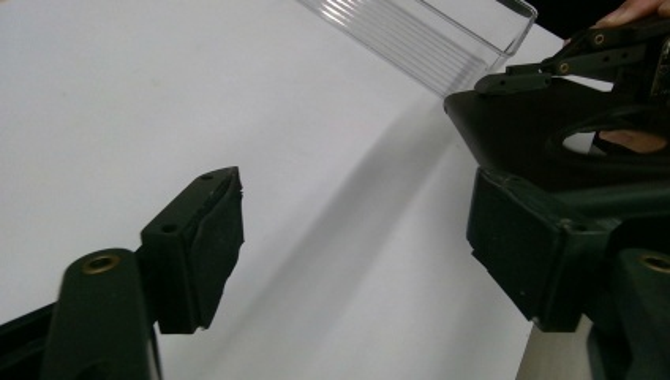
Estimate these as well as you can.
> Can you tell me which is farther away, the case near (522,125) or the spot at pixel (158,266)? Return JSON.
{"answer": "case near (522,125)"}
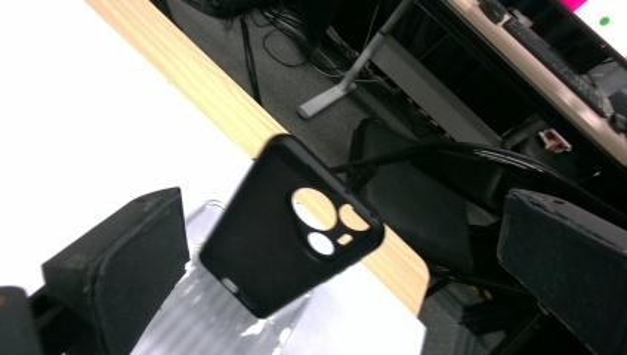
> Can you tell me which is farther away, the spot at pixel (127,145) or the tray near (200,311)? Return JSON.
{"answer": "spot at pixel (127,145)"}
